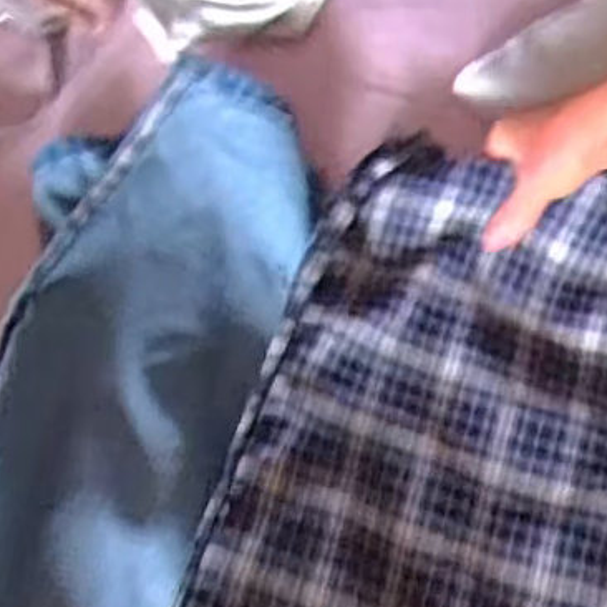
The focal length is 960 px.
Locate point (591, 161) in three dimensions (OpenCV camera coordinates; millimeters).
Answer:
(161, -79, 522)

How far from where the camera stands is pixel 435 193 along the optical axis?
58.7 centimetres

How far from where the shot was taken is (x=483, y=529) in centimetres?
54.0

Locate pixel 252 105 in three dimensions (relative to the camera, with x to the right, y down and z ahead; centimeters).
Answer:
(-3.4, -13.4, 64.3)

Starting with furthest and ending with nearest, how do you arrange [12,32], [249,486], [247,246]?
[12,32] > [247,246] > [249,486]

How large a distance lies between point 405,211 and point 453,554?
8.07 inches

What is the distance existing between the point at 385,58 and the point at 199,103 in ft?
0.481

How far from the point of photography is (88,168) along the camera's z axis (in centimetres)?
65.0

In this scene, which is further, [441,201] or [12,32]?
[12,32]

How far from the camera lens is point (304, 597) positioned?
1.635 ft

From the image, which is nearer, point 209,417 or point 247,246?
point 209,417

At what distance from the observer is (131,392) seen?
22.72 inches

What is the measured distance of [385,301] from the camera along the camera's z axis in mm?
574

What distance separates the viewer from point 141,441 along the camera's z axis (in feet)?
1.829

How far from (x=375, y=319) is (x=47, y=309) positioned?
197mm

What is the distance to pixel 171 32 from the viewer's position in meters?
0.679

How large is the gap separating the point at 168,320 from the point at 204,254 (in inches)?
2.10

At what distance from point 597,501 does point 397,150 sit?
25.7 cm

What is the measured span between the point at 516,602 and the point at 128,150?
368mm

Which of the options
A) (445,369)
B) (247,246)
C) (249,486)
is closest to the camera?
(249,486)

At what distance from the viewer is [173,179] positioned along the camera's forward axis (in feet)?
2.101

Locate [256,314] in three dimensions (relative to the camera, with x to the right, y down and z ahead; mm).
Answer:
(-30, 7, 612)

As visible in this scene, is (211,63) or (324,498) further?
(211,63)
